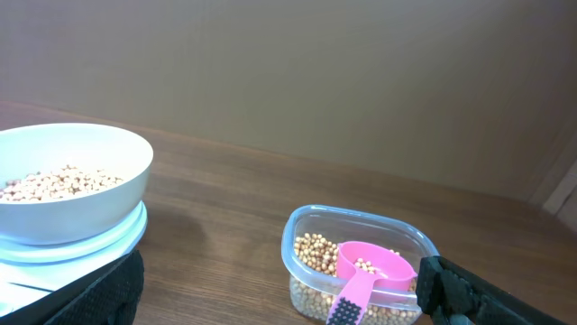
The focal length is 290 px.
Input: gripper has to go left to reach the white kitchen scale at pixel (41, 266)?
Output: Yes
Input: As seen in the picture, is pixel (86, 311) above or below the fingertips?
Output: In the picture, pixel (86, 311) is below the fingertips.
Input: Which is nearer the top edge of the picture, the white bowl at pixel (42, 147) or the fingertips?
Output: The white bowl at pixel (42, 147) is closer to the top edge than the fingertips.
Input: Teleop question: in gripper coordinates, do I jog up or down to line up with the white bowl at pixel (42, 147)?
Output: For pointing at the white bowl at pixel (42, 147), the required vertical shift in the tool frame is down.
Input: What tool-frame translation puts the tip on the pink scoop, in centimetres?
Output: To get to the pink scoop: 5.5 cm to the right, 11.4 cm down and 9.0 cm forward.
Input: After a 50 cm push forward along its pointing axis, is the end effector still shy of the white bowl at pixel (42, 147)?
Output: No
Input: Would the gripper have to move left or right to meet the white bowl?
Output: I'd say left.
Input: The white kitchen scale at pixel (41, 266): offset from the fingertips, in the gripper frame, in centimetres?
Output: In the end effector's frame, the offset from the fingertips to the white kitchen scale at pixel (41, 266) is 22.2 cm to the left, 12.3 cm down and 12.5 cm forward.
